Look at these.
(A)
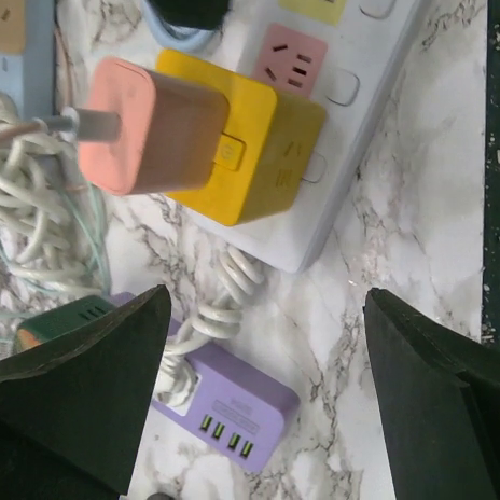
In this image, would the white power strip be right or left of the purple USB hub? right
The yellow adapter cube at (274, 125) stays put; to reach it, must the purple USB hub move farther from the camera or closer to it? closer
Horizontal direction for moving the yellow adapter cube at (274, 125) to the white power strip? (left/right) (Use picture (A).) right
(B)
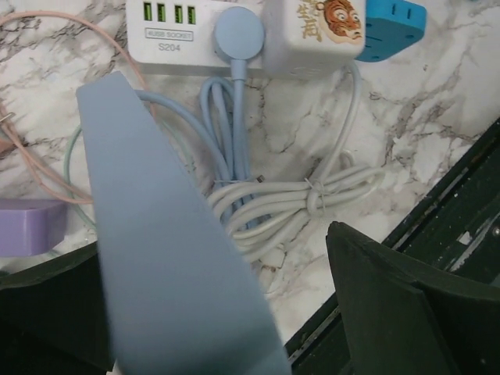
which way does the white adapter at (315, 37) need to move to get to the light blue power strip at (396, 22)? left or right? right
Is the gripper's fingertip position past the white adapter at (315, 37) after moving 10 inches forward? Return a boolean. true
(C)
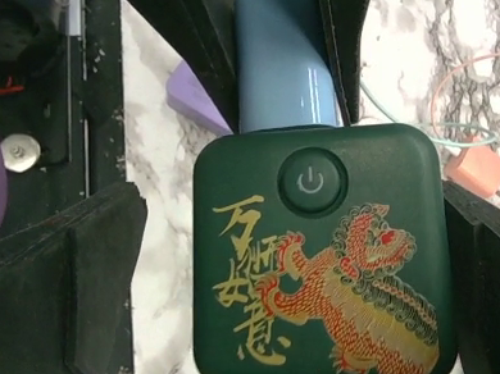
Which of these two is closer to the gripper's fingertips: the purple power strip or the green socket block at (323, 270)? the green socket block
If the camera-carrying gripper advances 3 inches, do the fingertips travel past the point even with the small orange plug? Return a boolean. false
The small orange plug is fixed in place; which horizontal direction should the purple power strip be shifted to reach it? right
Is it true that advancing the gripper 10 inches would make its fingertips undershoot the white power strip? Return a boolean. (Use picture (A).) false
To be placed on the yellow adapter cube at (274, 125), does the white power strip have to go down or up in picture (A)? down
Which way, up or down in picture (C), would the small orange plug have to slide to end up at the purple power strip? up
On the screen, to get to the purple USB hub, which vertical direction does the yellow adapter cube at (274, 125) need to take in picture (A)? down
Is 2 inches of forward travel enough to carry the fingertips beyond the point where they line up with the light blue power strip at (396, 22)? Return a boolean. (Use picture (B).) false
